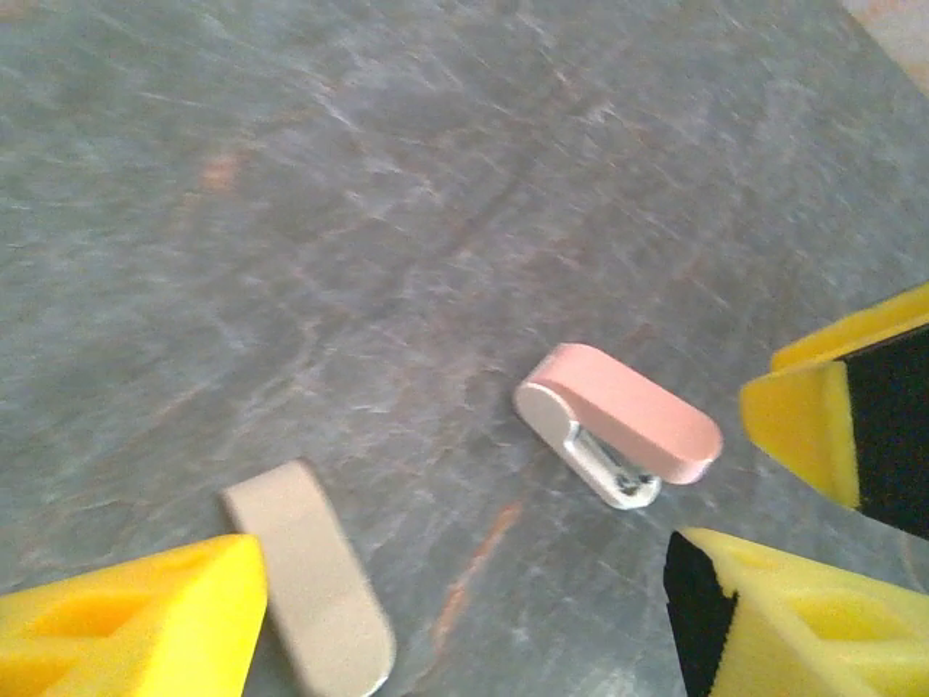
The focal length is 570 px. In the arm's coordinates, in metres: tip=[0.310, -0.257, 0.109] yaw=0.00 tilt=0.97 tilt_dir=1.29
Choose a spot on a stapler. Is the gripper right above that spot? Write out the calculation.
Stapler: pixel (621, 421)
Where the gripper would land: (378, 586)
Gap right in the picture ≈ 0.078 m
Gap up in the picture ≈ 0.052 m
Picture right, in the arm's axes = (cos(yaw), sin(yaw)) = (cos(0.00), sin(0.00)) = (1.000, 0.000)
Picture up, in the arm's axes = (-sin(yaw), cos(yaw)) = (0.000, 1.000)
Move = gap right · picture right + gap up · picture up = 0.078 · (1.000, 0.000) + 0.052 · (0.000, 1.000) = (0.078, 0.052) m
New position = tip + move = (0.310, -0.257) + (0.078, 0.052) = (0.388, -0.205) m
Distance to move = √(0.078² + 0.052²) = 0.094 m
Lined up (within 0.02 m)? 0.094 ≥ 0.02, so no
